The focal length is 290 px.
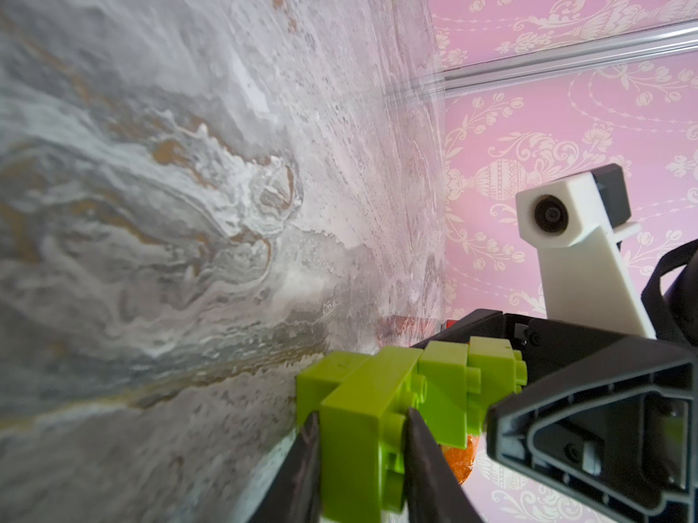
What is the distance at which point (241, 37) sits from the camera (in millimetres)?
86

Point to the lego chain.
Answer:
(447, 385)

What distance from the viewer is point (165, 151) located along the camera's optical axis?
0.07 meters

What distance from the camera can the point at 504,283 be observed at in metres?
0.59

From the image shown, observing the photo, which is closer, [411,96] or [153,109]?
[153,109]

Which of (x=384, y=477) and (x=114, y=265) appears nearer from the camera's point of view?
(x=114, y=265)

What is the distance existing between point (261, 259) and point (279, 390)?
4.3 cm

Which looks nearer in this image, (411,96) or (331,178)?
(331,178)

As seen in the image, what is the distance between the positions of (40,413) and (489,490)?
77.3 centimetres

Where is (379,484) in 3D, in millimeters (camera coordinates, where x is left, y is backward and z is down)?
(-8, -78, 55)

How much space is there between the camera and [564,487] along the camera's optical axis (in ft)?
0.32

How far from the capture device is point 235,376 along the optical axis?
0.09 meters

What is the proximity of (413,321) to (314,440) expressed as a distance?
0.23 metres

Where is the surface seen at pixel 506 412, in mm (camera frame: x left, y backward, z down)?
(-52, -96, 47)

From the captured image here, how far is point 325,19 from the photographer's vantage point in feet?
0.43

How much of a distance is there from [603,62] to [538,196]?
60.7 cm

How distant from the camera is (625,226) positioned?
0.470ft

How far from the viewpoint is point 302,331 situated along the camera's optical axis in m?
0.12
